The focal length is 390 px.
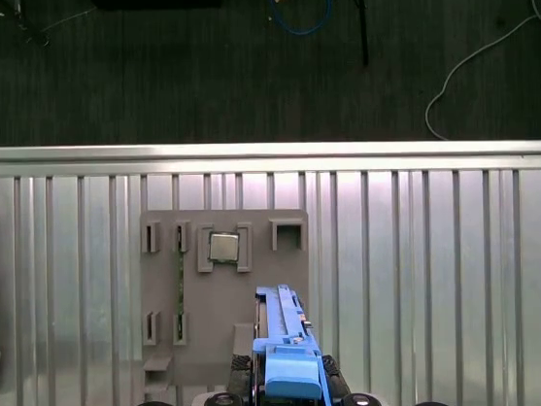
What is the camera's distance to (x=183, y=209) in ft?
1.564

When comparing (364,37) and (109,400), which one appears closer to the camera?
(109,400)

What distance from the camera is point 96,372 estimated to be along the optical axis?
46.8 centimetres

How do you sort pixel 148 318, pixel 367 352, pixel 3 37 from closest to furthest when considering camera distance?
pixel 148 318
pixel 367 352
pixel 3 37

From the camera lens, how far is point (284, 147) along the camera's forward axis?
1.604ft

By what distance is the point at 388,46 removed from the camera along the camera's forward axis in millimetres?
1346

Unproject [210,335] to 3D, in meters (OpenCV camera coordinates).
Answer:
(-0.074, 0.163, 0.467)

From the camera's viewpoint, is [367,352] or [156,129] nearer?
[367,352]

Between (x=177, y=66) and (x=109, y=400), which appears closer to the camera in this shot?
(x=109, y=400)

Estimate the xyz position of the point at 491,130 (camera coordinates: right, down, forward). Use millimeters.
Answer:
(776, -254, 1360)

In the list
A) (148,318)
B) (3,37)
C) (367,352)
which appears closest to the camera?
(148,318)

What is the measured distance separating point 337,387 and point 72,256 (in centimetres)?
44.0

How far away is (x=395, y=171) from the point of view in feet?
1.632

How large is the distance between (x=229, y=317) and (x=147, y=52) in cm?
112.1

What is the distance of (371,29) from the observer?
4.409 feet

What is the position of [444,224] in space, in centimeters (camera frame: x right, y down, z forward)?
(22.3, 2.8, 49.6)

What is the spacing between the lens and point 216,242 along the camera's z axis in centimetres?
45.8

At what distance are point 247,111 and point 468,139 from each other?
77.8 centimetres

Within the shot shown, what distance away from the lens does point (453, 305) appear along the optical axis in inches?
19.41

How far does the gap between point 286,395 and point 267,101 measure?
49.89 inches

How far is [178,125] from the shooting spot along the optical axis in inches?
51.17

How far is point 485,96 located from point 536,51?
9.85 inches

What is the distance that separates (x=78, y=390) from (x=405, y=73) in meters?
1.321
